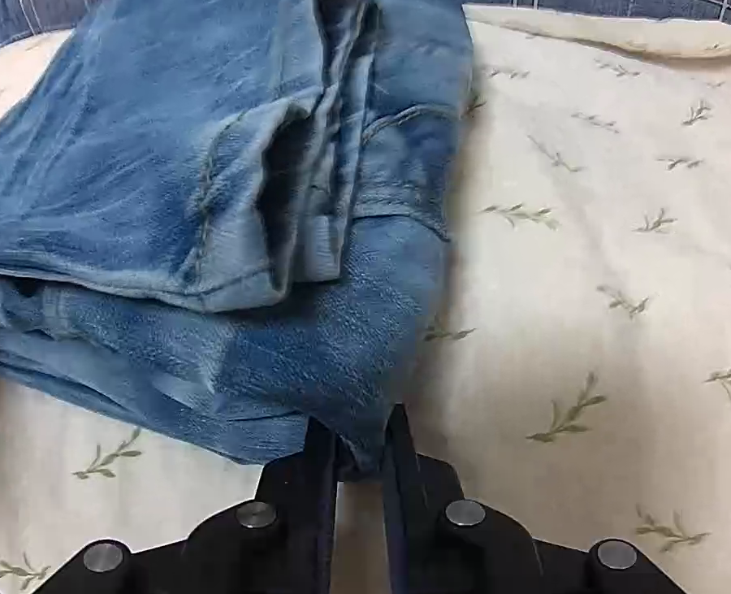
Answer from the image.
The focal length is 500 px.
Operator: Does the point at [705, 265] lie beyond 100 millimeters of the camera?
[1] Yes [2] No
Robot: [1]
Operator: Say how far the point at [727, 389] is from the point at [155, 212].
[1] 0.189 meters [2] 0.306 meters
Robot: [1]
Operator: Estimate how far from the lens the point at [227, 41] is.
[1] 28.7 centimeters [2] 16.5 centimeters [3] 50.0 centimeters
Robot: [2]
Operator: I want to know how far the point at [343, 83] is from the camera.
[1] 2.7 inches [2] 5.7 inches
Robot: [2]
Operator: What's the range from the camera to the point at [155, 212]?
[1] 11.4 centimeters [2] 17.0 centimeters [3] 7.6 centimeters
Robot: [1]
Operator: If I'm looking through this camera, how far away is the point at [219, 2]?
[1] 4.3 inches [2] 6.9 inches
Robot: [2]
